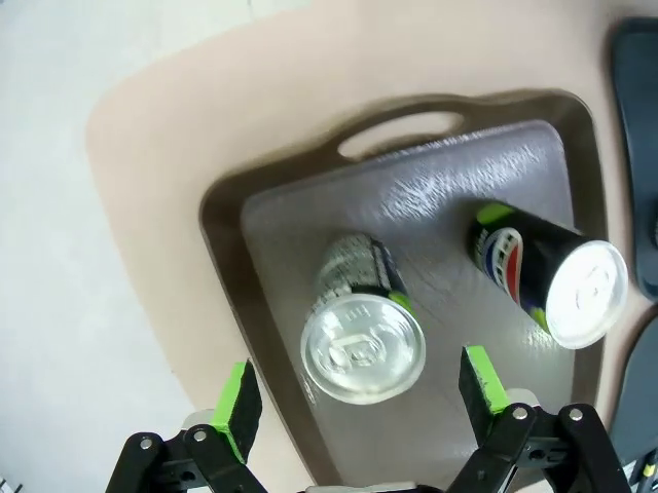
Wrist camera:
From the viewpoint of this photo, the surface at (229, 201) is twenty-four centimetres away.
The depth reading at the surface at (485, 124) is twenty-three centimetres.
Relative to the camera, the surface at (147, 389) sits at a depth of thirty-one centimetres.
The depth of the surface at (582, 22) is twenty-one centimetres.
